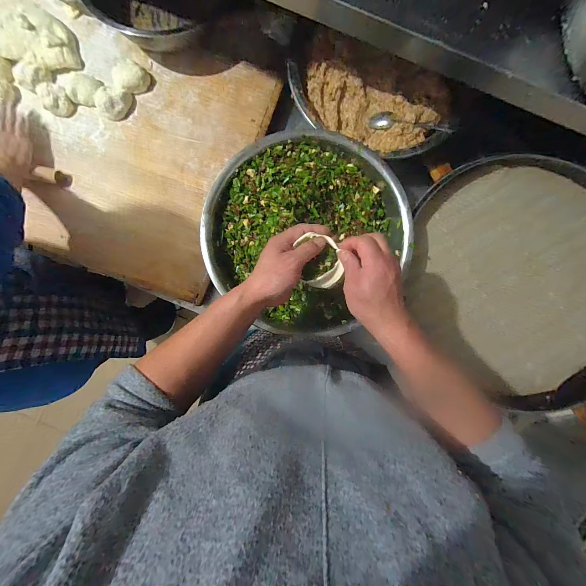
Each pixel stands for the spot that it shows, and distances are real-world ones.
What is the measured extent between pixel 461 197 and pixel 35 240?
89.5cm

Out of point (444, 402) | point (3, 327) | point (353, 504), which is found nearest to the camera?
point (353, 504)

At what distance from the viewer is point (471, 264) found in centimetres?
58.4

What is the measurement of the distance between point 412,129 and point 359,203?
179 millimetres

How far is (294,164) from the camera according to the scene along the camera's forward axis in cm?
54.4

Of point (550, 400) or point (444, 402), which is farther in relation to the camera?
point (550, 400)

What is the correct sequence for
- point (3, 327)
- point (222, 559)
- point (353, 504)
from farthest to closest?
point (3, 327)
point (353, 504)
point (222, 559)

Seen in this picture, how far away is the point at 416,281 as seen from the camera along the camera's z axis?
0.595 metres

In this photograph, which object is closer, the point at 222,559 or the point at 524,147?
the point at 222,559

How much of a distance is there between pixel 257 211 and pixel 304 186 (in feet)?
0.339

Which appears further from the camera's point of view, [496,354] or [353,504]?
[496,354]

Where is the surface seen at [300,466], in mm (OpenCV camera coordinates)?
(6, 148, 235)

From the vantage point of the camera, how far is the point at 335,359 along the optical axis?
36.8cm

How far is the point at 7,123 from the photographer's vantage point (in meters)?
0.588

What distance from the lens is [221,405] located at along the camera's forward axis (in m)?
0.281

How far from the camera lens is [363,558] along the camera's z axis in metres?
0.183

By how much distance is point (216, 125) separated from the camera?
0.616 metres

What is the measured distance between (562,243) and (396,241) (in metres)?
0.366

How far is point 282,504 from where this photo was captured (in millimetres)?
201

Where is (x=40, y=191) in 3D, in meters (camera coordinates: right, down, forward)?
(-0.536, -0.215, 0.586)

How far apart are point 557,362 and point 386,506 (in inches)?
23.70

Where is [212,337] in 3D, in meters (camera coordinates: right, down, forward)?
(-0.104, 0.057, 0.355)

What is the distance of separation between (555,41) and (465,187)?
9.57 inches
